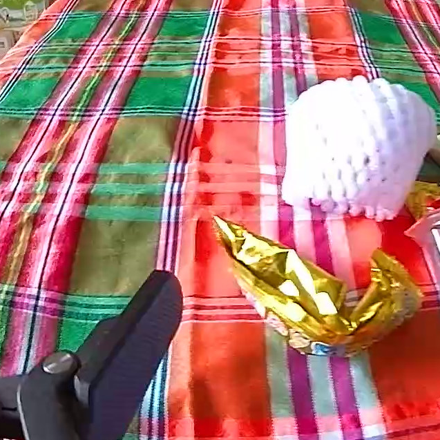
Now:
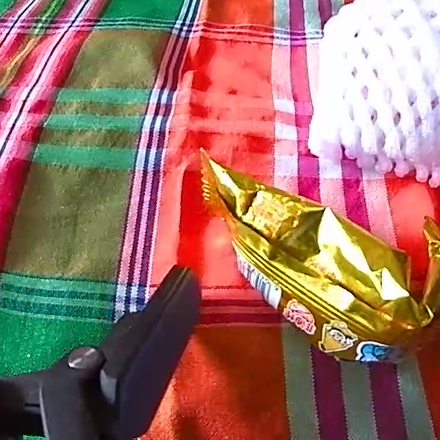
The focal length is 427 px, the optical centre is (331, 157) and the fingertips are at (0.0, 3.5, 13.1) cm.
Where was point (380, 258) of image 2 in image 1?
[323, 285]
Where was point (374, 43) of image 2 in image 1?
[322, 120]
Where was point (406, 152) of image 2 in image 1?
[348, 198]
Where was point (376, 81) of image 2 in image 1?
[324, 148]
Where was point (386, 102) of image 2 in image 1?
[331, 163]
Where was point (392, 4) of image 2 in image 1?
[333, 90]
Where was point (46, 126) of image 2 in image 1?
[93, 192]
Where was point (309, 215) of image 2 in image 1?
[279, 254]
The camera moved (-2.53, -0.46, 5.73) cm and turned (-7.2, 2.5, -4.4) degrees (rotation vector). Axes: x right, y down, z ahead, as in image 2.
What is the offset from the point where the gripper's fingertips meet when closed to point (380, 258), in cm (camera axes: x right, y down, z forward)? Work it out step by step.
In image 1: (323, 285)
Lens distortion: small
Corrected for the turn = (323, 285) rotated by (7.2, -2.5, 4.4) degrees = (297, 227)
Shift in x = 297 - 380 = -83 px
Pixels from centre = 297 - 331 = -34 px
Depth = (focal length · move right - pixels from centre · move ahead) / shift = (427 · (-2.53) - (-34) · 5.73) / (-83) = (-1080.31 - (-194.82)) / (-83) = -885.49 / (-83) = 10.7 cm
Right of the camera = (x - centre x) · depth / focal length = (380 - 331) · 10.7 / 427 = 1.2 cm
Down from the camera = (y - centre y) · depth / focal length = (258 - 157) · 10.7 / 427 = 2.5 cm
From the fingertips = (right, down, depth) - fingertips = (1.2, 2.5, 10.7) - (0.0, 3.5, 13.1) = (1.2, -1.0, -2.4) cm
If I closed now, would that point be between the fingertips? maybe
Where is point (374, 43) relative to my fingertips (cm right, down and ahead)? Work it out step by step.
In image 1: (322, 120)
Lens distortion: small
Corrected for the turn = (322, 120) rotated by (7.2, -2.5, 4.4) degrees = (308, 64)
Shift in x = 308 - 374 = -66 px
Pixels from centre = 308 - 331 = -23 px
Depth = (focal length · move right - pixels from centre · move ahead) / shift = (427 · (-2.53) - (-23) · 5.73) / (-66) = (-1080.31 - (-131.79)) / (-66) = -948.52 / (-66) = 14.4 cm
Right of the camera ≈ 1.5 cm
Down from the camera ≈ -4.0 cm
From the fingertips = (right, down, depth) - fingertips = (1.5, -4.0, 14.4) - (0.0, 3.5, 13.1) = (1.5, -7.5, 1.3) cm
If I closed now, would that point be between the fingertips? no
